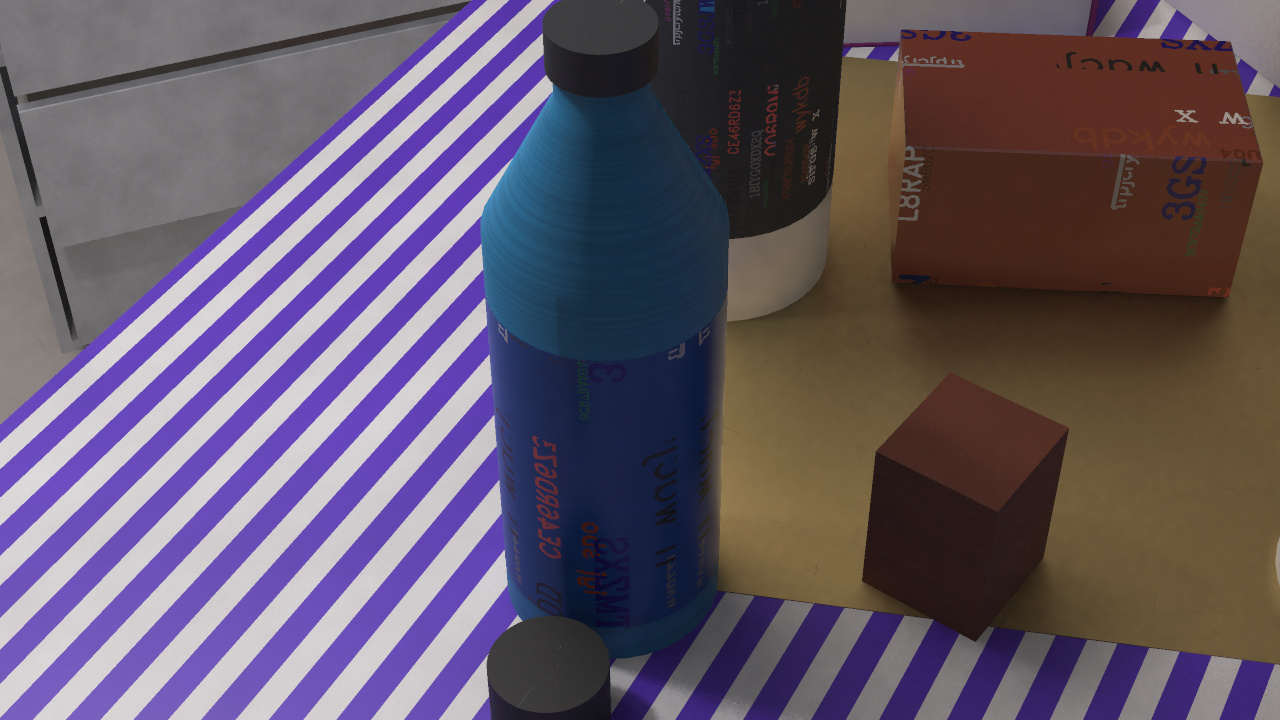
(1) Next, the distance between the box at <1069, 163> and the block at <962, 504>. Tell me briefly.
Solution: Approximately 7.0 inches.
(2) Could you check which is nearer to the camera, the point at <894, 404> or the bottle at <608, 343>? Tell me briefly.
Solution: The bottle at <608, 343> is nearer.
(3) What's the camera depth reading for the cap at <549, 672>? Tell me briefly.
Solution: 23.0 inches, roughly.
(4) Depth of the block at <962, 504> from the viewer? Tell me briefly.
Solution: About 23.3 inches from the camera.
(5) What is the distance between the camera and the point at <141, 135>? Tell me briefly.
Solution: Roughly 63.1 inches.
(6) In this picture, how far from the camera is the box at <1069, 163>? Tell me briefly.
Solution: Around 28.0 inches.
